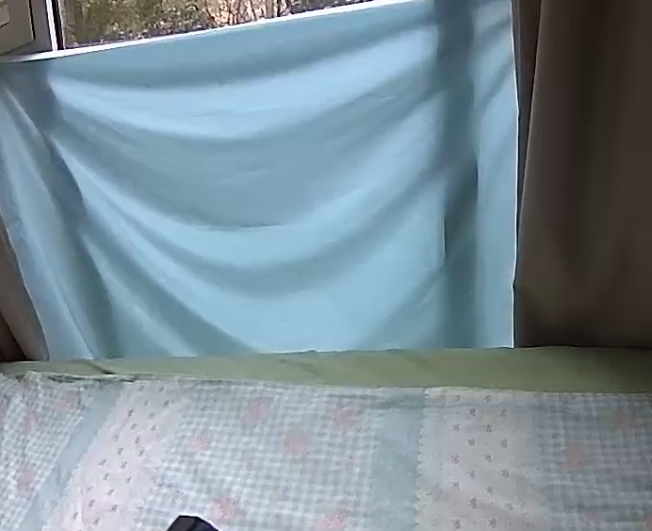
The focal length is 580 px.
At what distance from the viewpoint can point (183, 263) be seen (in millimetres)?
1297

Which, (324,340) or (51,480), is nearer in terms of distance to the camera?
(51,480)

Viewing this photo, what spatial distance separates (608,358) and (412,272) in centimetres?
45.7

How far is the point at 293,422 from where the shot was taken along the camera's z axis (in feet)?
2.956

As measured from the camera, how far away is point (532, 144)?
0.866 meters

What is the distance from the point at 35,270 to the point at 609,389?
1.336m

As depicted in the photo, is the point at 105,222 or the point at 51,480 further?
the point at 105,222

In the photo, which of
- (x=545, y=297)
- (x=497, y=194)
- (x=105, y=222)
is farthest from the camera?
(x=105, y=222)

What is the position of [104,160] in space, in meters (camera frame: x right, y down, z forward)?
(-0.507, -0.245, 1.236)

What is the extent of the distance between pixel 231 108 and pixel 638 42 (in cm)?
75.6

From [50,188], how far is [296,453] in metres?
0.917

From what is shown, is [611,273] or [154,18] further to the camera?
[154,18]

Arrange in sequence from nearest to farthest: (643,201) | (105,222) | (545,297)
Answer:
(643,201) → (545,297) → (105,222)

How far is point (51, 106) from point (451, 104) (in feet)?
2.915

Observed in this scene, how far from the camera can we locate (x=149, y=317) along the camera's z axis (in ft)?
4.516

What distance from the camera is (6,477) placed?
89.8cm

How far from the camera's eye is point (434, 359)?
97.6 centimetres

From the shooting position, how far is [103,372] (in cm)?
112.4

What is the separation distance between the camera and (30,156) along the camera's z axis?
127.4 cm

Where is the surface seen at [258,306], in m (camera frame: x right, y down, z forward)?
(-0.152, 0.088, 1.300)

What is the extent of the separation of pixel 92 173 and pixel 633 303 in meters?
1.155

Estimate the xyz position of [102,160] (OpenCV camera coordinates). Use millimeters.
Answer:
(-511, -245, 1235)

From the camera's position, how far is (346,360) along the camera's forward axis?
1.016m
